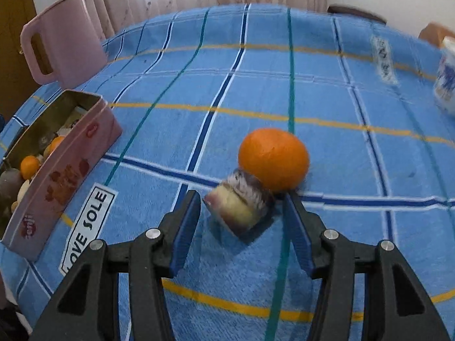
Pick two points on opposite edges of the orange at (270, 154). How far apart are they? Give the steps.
True size: about 4.5 cm
Opposite edges: (247, 135), (302, 180)
Size in the image = sqrt((302 - 247)^2 + (180 - 135)^2) = 71 px
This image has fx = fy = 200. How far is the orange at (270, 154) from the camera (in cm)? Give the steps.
Distance from the camera = focal length * true size / size in the image = 200 * 4.5 / 71 = 12.7 cm
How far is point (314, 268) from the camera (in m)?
0.061
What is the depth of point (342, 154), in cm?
14.9
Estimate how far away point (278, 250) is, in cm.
10.9
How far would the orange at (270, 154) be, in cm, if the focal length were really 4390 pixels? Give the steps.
Distance from the camera = focal length * true size / size in the image = 4390 * 4.5 / 71 = 278.2 cm
